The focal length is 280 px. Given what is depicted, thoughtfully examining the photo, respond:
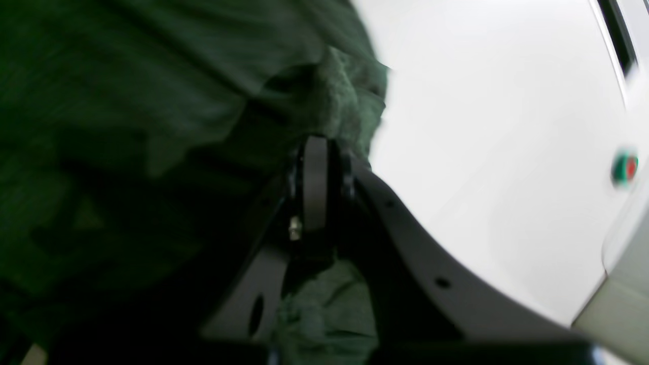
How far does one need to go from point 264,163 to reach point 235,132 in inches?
1.36

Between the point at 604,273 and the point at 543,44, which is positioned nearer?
the point at 543,44

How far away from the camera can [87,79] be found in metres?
0.18

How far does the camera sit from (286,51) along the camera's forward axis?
22.1 centimetres

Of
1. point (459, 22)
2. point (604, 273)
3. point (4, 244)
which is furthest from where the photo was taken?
point (604, 273)

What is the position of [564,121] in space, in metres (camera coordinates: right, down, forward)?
(0.312, -0.080, 0.360)

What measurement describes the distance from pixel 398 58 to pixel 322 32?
0.08 metres

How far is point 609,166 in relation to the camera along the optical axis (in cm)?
41.7

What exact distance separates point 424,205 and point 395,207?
235 mm

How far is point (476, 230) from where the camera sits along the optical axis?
0.33m

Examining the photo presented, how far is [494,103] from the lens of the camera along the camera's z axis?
31.1cm

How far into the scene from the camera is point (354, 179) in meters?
0.09

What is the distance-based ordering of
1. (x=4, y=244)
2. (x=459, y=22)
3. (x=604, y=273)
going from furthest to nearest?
(x=604, y=273)
(x=459, y=22)
(x=4, y=244)

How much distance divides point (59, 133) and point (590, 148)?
59.2cm

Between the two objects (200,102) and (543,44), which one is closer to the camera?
(200,102)

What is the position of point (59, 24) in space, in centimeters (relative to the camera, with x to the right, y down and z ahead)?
(-16.6, -9.9, 17.0)

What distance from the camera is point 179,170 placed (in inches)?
8.18

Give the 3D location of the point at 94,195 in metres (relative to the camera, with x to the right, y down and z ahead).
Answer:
(-0.160, 0.009, 0.191)

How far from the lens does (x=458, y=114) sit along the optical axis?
0.967 ft

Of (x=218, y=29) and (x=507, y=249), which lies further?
(x=507, y=249)

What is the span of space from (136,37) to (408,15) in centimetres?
22.3

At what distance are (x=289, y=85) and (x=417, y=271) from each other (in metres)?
0.20

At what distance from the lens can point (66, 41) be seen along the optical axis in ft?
0.57
